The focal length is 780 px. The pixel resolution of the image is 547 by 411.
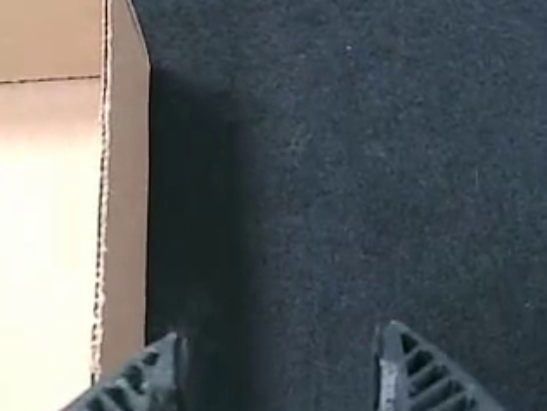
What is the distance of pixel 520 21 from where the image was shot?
23.0 cm

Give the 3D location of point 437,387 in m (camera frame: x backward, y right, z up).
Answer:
(-0.118, 0.025, -0.028)

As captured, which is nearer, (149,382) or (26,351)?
(149,382)

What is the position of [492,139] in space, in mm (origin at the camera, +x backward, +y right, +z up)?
(-216, 59, 18)

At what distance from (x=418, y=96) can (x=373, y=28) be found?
1.04 inches

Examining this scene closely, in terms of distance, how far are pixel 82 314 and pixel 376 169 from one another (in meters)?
0.088

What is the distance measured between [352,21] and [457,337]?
0.099 metres

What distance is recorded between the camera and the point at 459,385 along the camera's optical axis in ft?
0.389

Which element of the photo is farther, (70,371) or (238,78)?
(238,78)

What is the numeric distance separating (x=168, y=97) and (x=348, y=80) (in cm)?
5.3

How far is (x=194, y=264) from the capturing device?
0.209 meters

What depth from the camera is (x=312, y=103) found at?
226 millimetres

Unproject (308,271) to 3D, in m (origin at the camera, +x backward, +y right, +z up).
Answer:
(-0.205, 0.009, -0.017)

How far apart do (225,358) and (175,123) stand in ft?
0.234

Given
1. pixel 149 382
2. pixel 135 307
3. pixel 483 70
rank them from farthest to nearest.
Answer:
pixel 483 70, pixel 135 307, pixel 149 382

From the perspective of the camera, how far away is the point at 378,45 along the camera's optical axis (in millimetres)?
232

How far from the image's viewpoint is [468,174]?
0.212 meters

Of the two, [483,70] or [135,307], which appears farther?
[483,70]

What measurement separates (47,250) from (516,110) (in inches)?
5.26

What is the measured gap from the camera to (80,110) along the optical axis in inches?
9.03

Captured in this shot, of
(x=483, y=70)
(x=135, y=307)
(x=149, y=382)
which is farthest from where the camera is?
(x=483, y=70)

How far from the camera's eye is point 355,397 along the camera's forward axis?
190 mm

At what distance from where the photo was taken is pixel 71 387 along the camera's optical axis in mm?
195
